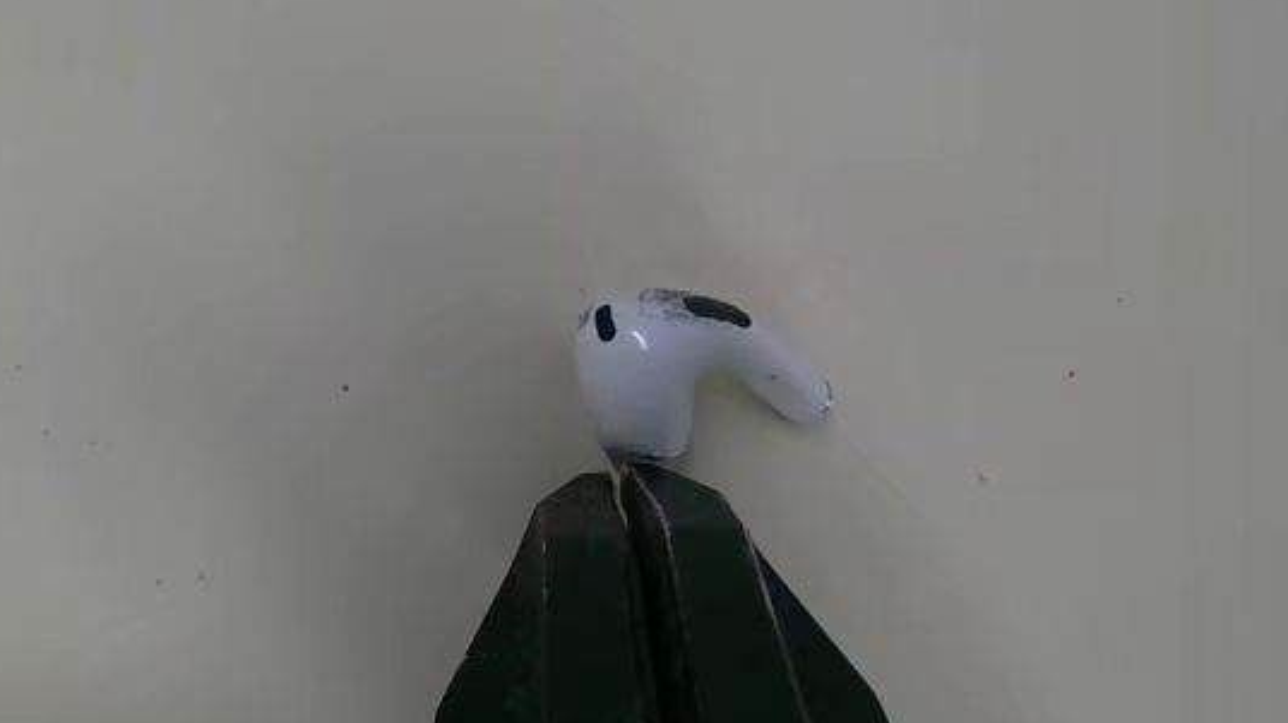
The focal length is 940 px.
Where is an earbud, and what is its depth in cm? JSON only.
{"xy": [645, 344], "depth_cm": 8.9}
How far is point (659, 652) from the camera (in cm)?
6.8
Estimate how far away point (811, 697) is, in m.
0.064
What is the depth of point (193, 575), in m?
0.099
